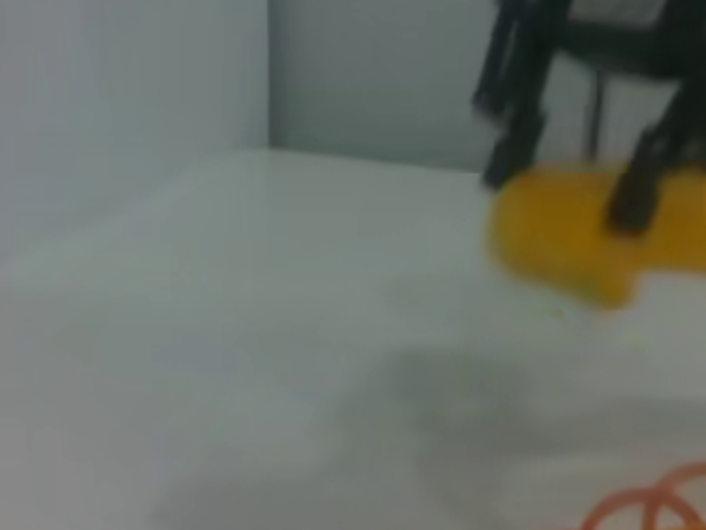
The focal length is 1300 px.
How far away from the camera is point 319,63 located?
38.34 inches

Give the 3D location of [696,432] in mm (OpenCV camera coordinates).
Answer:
(137, 67, 537)

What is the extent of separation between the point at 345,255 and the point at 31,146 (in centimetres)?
18.8

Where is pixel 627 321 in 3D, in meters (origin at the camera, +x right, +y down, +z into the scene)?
(0.135, 0.028, 0.654)

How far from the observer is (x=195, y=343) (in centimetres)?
61.3

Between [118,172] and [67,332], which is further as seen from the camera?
[118,172]

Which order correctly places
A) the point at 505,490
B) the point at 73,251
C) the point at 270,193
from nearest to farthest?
the point at 505,490, the point at 73,251, the point at 270,193

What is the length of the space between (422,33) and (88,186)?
0.932ft

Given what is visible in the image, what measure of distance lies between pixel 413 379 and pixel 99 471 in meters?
0.153

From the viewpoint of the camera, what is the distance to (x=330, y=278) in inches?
27.71

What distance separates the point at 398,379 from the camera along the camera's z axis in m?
0.578

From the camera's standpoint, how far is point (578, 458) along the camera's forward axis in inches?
20.14

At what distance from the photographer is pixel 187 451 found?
0.506 metres

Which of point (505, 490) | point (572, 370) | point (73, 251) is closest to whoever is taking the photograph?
point (505, 490)

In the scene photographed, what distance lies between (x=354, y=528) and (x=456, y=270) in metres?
0.285

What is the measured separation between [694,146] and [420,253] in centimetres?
33.3

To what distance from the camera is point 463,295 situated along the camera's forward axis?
2.240ft

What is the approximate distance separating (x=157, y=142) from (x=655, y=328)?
36.1cm

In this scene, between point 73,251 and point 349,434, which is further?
point 73,251

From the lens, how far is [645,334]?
63.6 cm

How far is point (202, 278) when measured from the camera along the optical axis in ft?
2.294

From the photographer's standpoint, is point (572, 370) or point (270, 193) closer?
point (572, 370)

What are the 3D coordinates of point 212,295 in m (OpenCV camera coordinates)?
(-0.073, 0.016, 0.674)
